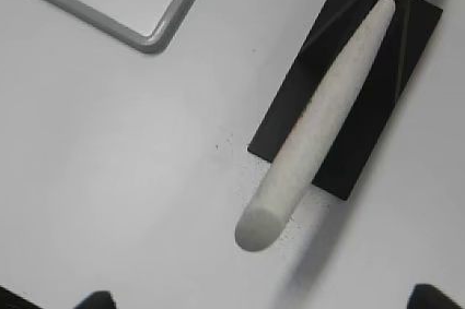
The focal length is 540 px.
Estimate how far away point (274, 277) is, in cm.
36.9
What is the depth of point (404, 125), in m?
0.382
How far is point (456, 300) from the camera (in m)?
0.371
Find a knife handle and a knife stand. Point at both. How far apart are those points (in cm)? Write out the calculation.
Knife handle: at (318, 129), depth ≈ 23.0 cm
Knife stand: at (378, 98), depth ≈ 37.8 cm
Difference across the image ≈ 7.2 cm
Depth difference = 37.8 - 23.0 = 14.8 cm
Straight-line distance = sqrt(difference across the image^2 + depth difference^2) = sqrt(7.2^2 + 14.8^2) = 16.5 cm
